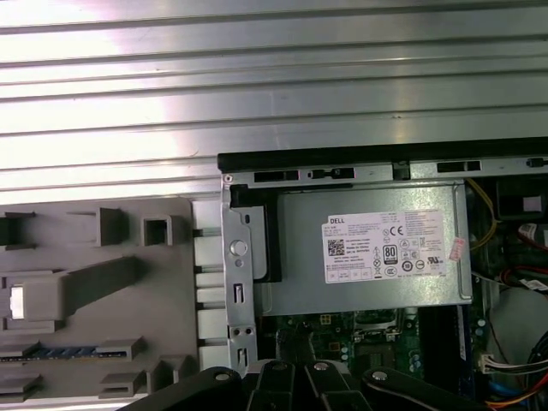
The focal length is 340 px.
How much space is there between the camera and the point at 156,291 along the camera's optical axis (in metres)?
0.365

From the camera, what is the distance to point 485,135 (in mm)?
376

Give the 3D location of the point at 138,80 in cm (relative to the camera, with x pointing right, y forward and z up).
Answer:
(-15.1, 37.8, 14.5)

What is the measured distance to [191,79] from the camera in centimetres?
37.8

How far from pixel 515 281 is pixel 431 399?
30.4 cm

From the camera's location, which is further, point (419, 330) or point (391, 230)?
point (419, 330)

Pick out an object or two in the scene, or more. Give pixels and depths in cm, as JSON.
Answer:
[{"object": "grey metal power supply box", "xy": [300, 256], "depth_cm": 21.4}]

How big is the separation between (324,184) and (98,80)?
31.4 cm

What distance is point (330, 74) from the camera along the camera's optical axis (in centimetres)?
37.8

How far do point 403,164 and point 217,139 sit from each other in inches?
8.93

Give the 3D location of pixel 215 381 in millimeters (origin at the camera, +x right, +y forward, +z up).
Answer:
(-16, 92, -47)

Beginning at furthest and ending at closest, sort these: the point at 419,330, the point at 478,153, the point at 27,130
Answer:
the point at 27,130 → the point at 419,330 → the point at 478,153

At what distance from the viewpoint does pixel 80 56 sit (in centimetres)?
37.9

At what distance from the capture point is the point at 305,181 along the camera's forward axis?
0.206 m

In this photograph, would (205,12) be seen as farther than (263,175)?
Yes

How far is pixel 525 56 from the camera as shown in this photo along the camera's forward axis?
37.8 centimetres

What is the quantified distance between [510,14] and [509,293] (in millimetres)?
311

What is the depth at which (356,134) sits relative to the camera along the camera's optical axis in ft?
1.233
